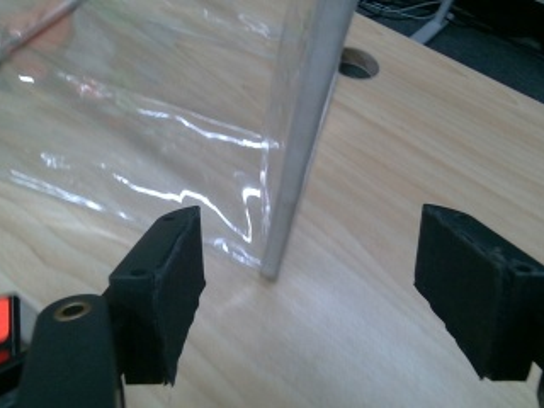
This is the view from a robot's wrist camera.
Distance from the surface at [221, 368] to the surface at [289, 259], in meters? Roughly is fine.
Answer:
0.07 m
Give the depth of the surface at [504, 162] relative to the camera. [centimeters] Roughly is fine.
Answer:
29 cm.
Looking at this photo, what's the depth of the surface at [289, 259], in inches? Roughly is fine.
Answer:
I'd say 8 in.
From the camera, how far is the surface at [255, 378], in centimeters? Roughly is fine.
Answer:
Around 18 cm.
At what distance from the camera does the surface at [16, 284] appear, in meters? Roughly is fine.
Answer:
The camera is 0.19 m from the surface at [16, 284].
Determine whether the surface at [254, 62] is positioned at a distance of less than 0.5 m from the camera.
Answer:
Yes.
